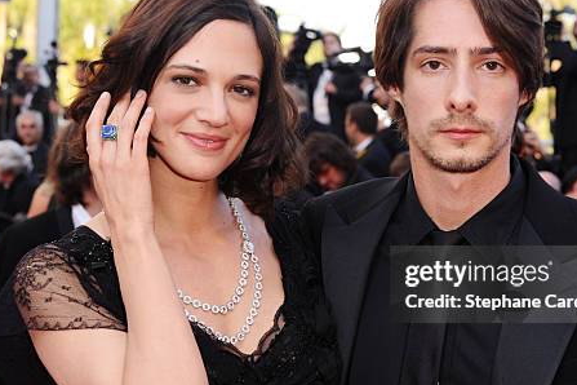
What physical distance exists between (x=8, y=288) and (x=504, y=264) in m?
1.11

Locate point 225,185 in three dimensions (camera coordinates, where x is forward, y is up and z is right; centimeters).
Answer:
(286, 2, -15)

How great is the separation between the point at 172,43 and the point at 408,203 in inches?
25.8

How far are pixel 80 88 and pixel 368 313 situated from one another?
2.76 feet

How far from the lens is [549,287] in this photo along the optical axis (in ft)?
7.95

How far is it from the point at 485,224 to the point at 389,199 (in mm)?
272

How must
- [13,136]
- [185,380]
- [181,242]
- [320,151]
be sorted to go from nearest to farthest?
[185,380]
[181,242]
[320,151]
[13,136]

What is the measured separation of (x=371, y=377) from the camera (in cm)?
252

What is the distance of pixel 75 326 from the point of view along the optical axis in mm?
2418

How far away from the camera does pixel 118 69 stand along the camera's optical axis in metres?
2.58

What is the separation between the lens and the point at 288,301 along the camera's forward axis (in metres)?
2.72

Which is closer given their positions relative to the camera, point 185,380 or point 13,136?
point 185,380

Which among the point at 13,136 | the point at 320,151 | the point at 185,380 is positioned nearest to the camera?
the point at 185,380

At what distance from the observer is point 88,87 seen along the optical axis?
267 centimetres

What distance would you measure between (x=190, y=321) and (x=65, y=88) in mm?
21559

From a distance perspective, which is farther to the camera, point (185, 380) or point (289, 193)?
point (289, 193)

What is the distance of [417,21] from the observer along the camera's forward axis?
2.65 metres

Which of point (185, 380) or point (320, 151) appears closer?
point (185, 380)

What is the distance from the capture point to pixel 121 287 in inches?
93.2

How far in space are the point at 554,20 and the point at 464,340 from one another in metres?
4.97

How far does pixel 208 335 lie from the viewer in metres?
2.54

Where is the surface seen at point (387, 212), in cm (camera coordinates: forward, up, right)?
(271, -5, 23)

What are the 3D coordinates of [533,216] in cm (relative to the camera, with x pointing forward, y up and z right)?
(254, -5, 54)
